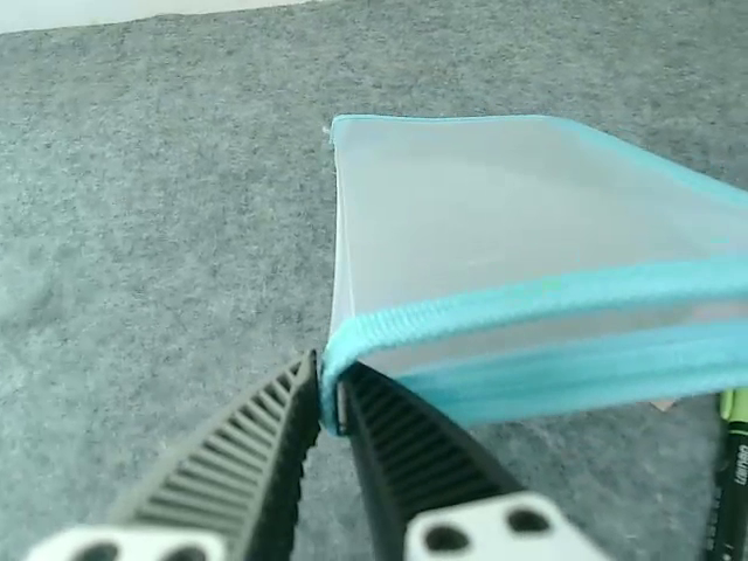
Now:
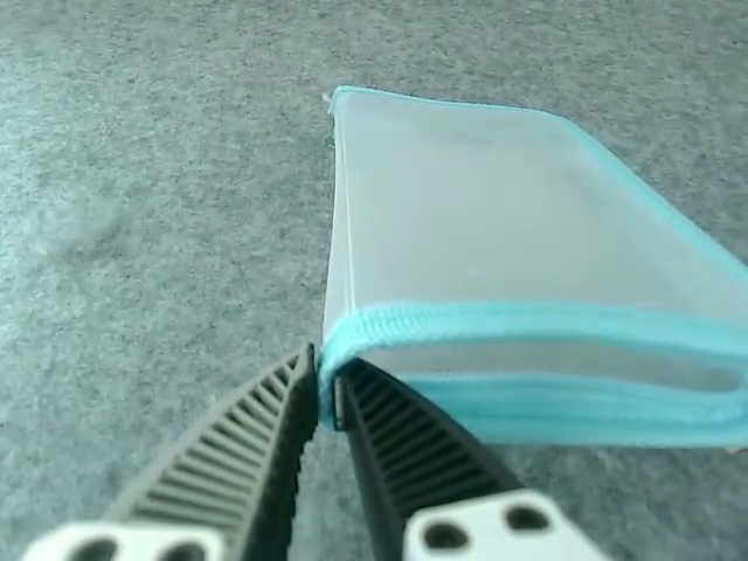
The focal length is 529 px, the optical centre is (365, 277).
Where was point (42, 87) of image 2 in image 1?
out of view
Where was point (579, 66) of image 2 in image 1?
[502, 41]
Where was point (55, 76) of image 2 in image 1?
out of view
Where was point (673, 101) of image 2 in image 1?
[597, 60]
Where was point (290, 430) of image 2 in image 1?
on the gripper
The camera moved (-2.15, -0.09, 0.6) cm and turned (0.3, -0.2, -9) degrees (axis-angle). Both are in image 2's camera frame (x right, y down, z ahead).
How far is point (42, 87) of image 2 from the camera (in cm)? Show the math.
Same point in image 1: out of view, so can't triangulate
Estimated depth: about 29.3 cm
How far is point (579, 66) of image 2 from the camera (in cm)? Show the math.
Same point in image 1: (502, 41)
Lens distortion: small
Without the rotation = (502, 41) rotated by (-0.3, 0.2, 9) degrees = (539, 68)
Shift in x = 539 - 579 = -40 px
Pixels from centre = 539 - 365 = 174 px
Depth = (focal length * move right - pixels from centre * move ahead) / shift = (529 * (-2.15) - 174 * 0.6) / (-40) = (-1137.35 - 104.4) / (-40) = -1241.75 / (-40) = 31.0 cm
